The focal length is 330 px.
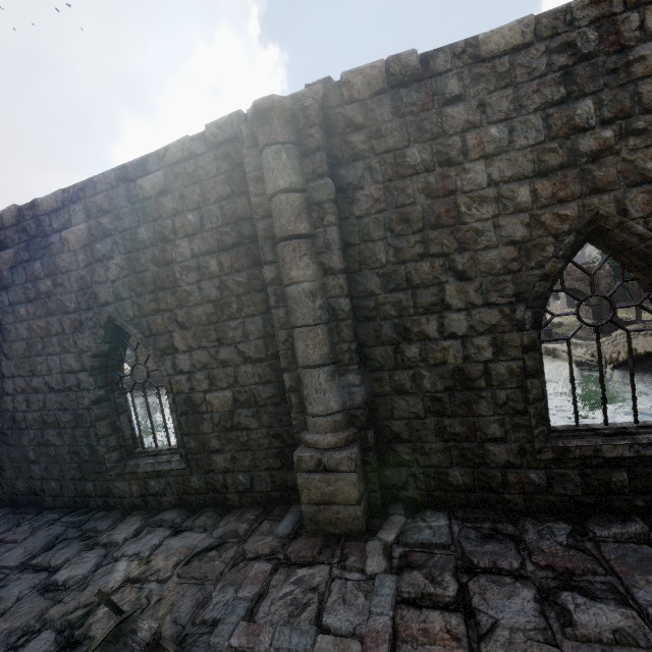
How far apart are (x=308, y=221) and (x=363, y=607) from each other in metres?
5.06

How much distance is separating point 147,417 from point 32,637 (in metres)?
27.5

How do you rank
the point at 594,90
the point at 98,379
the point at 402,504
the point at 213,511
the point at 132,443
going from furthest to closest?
1. the point at 132,443
2. the point at 98,379
3. the point at 213,511
4. the point at 402,504
5. the point at 594,90

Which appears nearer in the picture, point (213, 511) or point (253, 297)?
point (253, 297)

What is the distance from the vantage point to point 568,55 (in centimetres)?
419

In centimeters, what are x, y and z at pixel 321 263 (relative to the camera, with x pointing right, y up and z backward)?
(-7, 96, -502)

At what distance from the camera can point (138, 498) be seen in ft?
23.2

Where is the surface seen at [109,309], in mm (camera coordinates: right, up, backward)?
(-4368, 339, -6578)

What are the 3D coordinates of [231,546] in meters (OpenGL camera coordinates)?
(-1.54, -3.61, -5.34)

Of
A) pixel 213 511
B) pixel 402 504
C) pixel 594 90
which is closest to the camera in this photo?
pixel 594 90

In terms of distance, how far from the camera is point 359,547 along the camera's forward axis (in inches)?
189

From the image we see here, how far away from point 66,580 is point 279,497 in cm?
359

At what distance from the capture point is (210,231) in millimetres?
5824

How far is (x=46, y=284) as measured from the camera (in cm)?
697

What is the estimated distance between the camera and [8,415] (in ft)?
25.6

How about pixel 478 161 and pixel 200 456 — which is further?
pixel 200 456

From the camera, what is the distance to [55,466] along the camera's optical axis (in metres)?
7.57

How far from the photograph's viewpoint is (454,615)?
3.60 m

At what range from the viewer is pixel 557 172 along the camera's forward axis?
14.4ft

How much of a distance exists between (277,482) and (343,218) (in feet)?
16.1

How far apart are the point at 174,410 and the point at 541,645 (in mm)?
6235

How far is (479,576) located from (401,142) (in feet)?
19.5

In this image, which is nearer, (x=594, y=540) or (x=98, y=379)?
(x=594, y=540)
